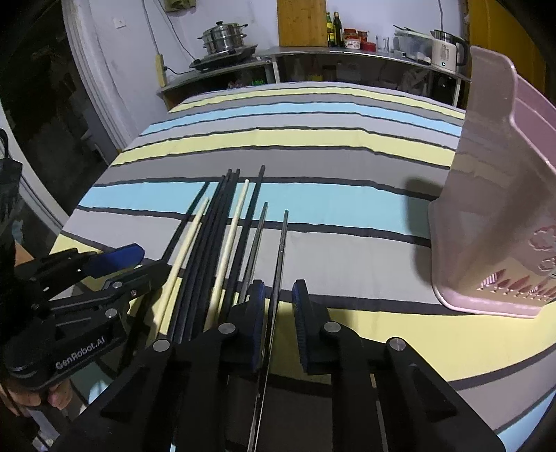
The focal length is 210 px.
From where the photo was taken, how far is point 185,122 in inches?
13.46

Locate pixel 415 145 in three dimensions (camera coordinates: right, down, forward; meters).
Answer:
(0.168, -0.106, 0.202)

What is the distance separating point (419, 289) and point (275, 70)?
1.16 metres

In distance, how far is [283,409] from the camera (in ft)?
0.28

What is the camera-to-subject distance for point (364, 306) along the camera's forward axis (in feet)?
0.37

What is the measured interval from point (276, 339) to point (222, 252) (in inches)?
2.94

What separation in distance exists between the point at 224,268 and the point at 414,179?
0.606 ft

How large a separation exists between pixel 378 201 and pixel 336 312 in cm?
9.7

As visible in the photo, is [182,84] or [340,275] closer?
[340,275]

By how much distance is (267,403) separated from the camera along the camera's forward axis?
89mm

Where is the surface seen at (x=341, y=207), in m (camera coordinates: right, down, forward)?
(0.051, -0.020, 0.160)

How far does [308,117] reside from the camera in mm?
264

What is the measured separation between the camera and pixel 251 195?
184 millimetres

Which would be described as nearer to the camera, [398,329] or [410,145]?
[398,329]

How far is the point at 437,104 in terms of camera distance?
296 mm

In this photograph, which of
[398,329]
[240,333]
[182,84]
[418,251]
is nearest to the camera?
[240,333]

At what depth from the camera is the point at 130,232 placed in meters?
0.19

